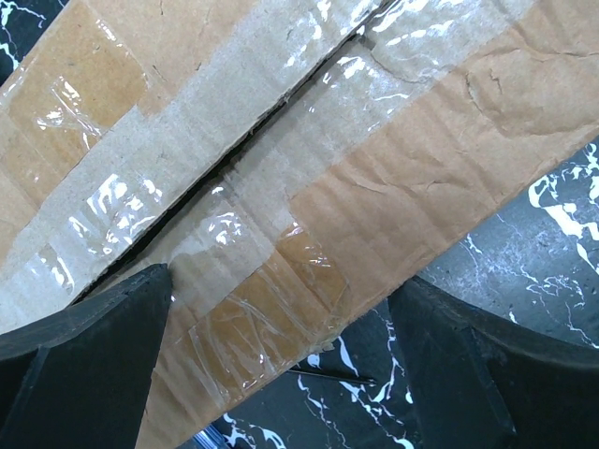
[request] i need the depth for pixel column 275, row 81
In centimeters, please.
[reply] 11.1 cm.
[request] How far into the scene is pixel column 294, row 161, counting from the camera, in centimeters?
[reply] 11.7 cm.
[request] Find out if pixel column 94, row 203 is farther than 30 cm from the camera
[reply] No.
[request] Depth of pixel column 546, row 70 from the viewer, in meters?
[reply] 0.103 m.
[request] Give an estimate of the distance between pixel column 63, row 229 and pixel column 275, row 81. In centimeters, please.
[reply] 8.7 cm.
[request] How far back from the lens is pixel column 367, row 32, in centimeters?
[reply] 10.8 cm.
